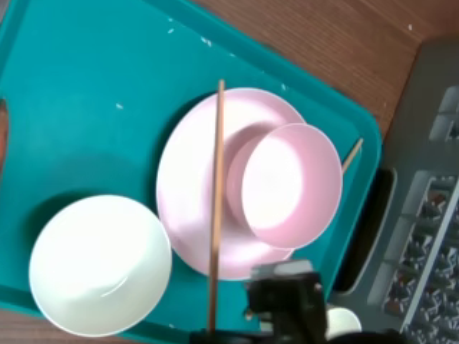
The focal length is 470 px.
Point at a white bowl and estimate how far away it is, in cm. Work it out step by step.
Pixel: (101, 263)
Endpoints: (67, 331), (132, 200)
Apparent size = √((132 − 67)² + (331 − 200)²) = 146 px
Actual size ≈ 12.0 cm
Depth = focal length × actual size / apparent size = 470 × 12.0 / 146 = 38.6 cm
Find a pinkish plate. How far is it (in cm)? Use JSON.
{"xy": [260, 112], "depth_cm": 45.4}
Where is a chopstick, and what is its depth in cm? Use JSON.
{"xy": [218, 128], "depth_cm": 43.5}
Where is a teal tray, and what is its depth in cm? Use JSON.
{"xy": [114, 53], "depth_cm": 40.0}
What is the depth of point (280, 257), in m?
0.49
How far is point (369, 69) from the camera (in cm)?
52.2
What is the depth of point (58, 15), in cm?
37.6
